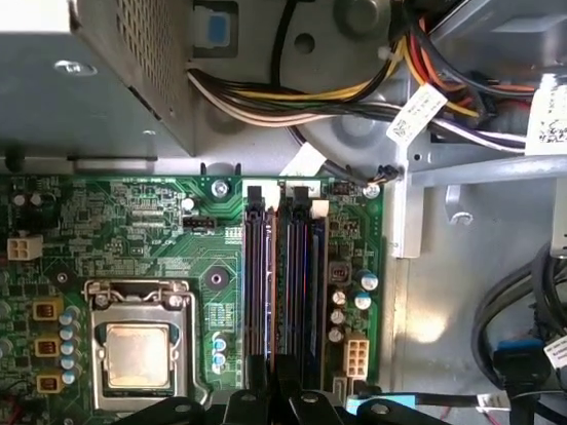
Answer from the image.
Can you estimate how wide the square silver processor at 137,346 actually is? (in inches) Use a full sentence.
The square silver processor at 137,346 is approximately 1.2 in in width.
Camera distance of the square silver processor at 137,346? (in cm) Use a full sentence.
Seen from the camera, the square silver processor at 137,346 lies at a depth of 19.7 cm.
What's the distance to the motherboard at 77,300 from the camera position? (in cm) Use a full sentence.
Looking through the camera, the motherboard at 77,300 is about 19.8 cm away.
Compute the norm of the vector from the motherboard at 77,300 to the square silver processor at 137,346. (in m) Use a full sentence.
The vector from the motherboard at 77,300 to the square silver processor at 137,346 has a length of 0.037 m.
